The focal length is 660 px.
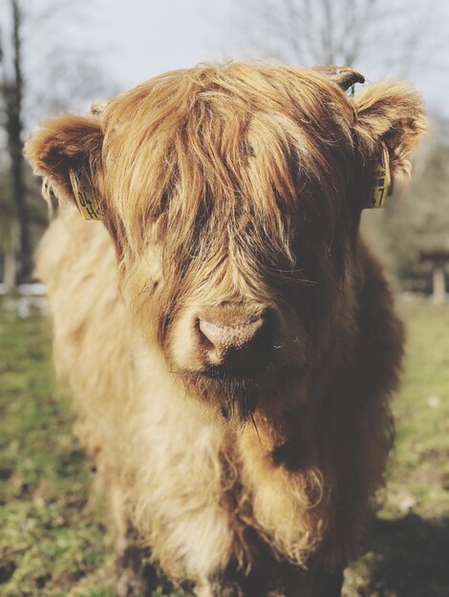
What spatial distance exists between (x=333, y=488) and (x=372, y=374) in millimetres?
472

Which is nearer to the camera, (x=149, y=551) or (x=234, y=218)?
(x=234, y=218)

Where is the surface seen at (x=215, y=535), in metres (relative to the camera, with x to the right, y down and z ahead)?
(-0.03, 0.91, 2.52)

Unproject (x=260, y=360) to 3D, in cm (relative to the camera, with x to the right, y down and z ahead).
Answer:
(10, 17, 185)

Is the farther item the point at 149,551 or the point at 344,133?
the point at 149,551

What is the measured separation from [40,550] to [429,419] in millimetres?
3644

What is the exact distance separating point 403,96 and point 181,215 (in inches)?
32.9

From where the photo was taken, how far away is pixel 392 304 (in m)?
2.98

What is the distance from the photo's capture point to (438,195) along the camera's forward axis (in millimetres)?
24188

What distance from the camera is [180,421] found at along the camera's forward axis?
255cm

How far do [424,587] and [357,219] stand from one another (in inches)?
81.9

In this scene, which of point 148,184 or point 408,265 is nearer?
point 148,184

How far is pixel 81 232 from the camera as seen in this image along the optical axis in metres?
3.94

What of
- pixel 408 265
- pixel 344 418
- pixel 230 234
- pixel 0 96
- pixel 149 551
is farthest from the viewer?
pixel 408 265

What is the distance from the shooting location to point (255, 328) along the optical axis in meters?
1.77

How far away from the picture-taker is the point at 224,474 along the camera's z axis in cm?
248

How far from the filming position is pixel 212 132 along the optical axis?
203cm

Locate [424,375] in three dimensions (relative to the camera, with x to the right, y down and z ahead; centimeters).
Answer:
(229, 88, 757)

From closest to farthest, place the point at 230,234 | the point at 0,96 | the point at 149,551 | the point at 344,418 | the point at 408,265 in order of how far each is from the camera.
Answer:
the point at 230,234
the point at 344,418
the point at 149,551
the point at 0,96
the point at 408,265

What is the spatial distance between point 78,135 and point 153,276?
21.7 inches

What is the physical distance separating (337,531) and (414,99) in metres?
1.66

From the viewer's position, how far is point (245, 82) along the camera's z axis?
218 cm

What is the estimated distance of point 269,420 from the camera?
230cm
